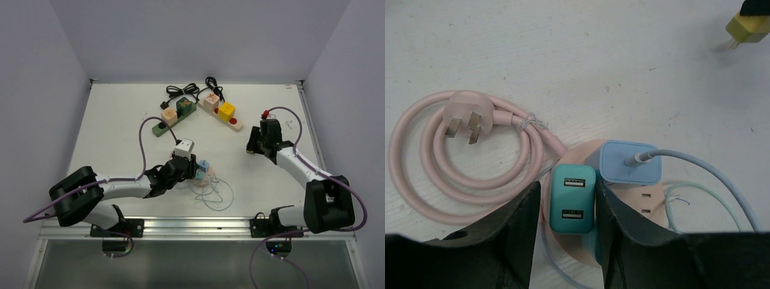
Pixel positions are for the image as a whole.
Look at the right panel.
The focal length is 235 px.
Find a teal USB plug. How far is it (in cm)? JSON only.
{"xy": [572, 199], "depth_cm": 13.6}
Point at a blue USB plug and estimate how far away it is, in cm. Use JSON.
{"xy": [630, 162], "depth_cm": 14.4}
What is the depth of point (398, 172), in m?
0.179
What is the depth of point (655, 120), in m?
0.248
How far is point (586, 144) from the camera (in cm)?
19.1
